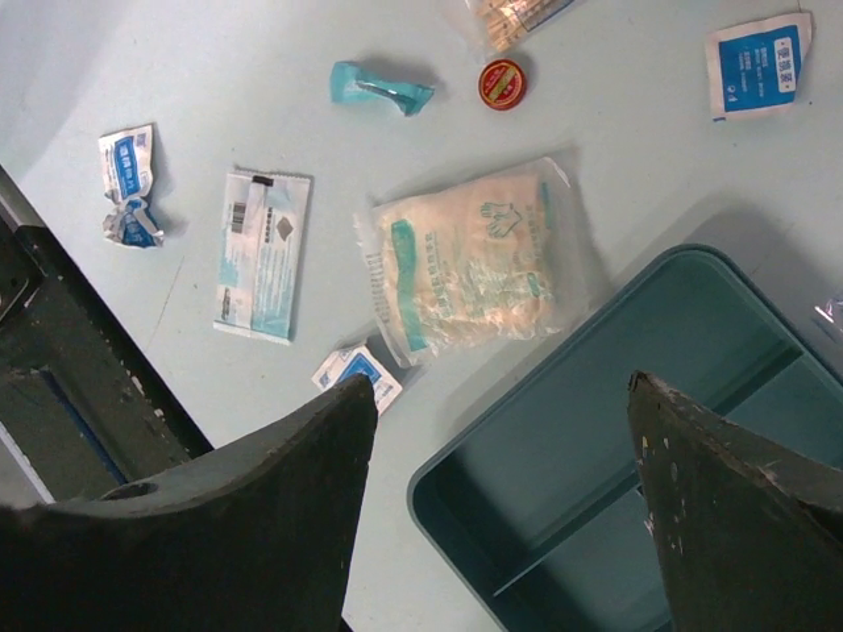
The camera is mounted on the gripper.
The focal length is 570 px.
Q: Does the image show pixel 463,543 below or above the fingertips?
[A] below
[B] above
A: A
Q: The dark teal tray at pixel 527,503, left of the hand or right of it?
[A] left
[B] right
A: B
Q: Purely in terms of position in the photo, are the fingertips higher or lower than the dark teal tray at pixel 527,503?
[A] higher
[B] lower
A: A
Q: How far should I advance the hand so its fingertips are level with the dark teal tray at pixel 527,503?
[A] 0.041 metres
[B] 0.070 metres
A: A
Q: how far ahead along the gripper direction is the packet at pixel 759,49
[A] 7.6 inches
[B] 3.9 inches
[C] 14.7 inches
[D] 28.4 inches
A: A
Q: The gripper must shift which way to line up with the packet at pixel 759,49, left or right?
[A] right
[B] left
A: A
